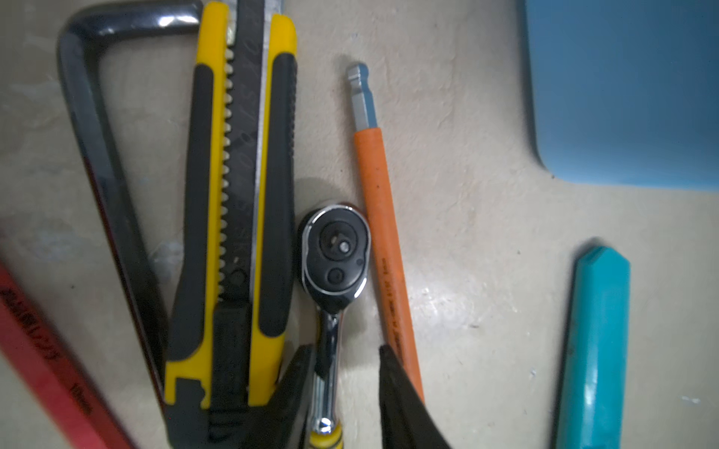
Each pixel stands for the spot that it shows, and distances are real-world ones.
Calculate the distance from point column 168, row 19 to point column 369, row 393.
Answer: ~0.153 meters.
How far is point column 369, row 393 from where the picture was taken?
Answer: ~0.113 meters.
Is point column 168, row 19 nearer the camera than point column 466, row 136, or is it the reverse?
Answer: Point column 168, row 19.
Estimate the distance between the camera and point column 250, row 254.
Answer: ~0.084 meters.
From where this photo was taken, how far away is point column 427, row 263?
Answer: ~0.109 meters.
